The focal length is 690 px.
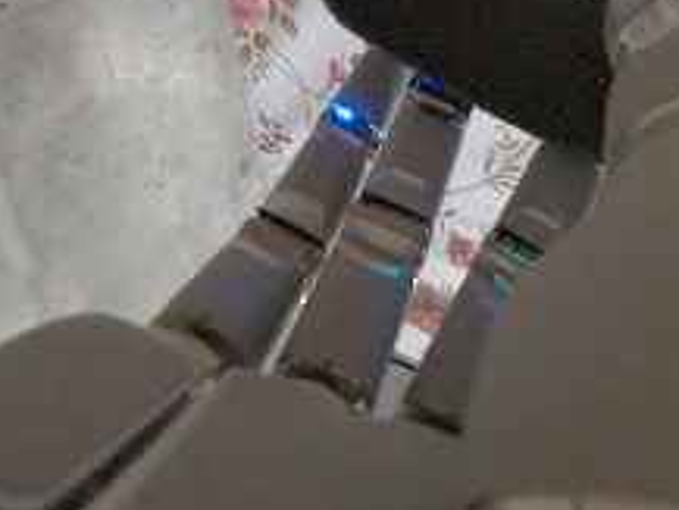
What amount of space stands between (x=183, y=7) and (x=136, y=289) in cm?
31.8

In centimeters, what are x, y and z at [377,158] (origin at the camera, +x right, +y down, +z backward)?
(0.8, -1.8, -13.9)

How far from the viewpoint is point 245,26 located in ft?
2.330

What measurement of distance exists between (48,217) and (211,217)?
0.907 feet

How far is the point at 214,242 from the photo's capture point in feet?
3.396

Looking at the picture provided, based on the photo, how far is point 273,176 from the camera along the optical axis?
2.668 ft

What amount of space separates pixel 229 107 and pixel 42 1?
12.47 inches

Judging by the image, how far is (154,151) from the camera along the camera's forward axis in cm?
86.2

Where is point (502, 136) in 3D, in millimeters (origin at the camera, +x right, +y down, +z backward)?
(147, -97, -602)

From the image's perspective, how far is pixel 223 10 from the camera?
883 mm

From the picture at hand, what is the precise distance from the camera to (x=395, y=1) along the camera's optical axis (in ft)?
0.466

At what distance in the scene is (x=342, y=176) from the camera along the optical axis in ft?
0.448

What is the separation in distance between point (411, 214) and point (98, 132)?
2.301 feet

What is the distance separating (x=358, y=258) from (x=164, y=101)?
0.765 meters

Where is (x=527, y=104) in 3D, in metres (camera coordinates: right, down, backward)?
(0.038, -0.028, -0.136)

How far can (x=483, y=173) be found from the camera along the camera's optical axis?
2.082 feet

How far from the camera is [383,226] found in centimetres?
12.9
